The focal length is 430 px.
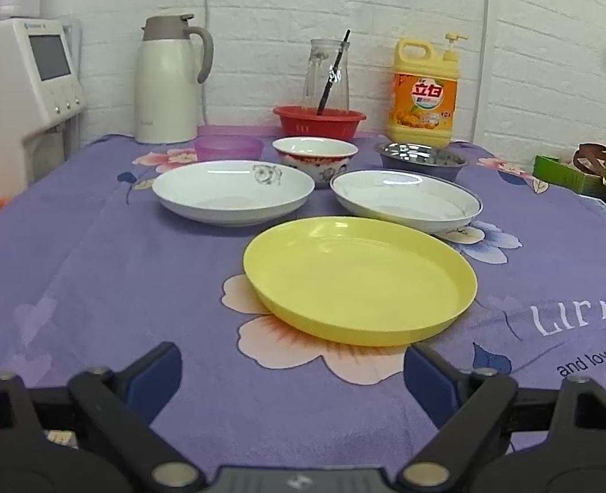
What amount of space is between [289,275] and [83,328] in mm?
163

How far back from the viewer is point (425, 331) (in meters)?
0.26

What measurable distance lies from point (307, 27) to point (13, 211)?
2.342ft

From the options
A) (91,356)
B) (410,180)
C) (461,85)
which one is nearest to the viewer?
(91,356)

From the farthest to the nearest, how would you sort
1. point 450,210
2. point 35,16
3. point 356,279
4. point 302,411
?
point 35,16 → point 450,210 → point 356,279 → point 302,411

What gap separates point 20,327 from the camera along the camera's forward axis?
25.0cm

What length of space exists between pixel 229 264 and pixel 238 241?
0.152 feet

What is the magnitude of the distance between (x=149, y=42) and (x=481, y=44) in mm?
777

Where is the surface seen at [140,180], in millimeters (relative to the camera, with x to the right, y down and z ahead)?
(-225, -91, 559)

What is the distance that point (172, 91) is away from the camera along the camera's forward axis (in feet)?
2.48

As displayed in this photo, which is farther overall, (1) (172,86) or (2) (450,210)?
(1) (172,86)

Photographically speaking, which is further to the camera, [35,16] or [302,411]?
[35,16]

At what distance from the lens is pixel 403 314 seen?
0.30m

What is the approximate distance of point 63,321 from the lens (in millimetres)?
264

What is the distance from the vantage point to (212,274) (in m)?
0.34

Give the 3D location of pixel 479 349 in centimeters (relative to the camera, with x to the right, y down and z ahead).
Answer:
(11.8, 6.9, 26.4)

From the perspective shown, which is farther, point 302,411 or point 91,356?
point 91,356

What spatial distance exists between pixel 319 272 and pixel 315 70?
52.8 centimetres

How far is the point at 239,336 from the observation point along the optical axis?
0.27 meters

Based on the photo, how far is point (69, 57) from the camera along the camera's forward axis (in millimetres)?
770

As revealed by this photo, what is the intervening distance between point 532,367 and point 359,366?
117 millimetres

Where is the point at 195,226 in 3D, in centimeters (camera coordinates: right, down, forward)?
(-10.8, -2.0, 42.1)

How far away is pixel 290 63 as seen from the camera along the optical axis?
2.926 feet
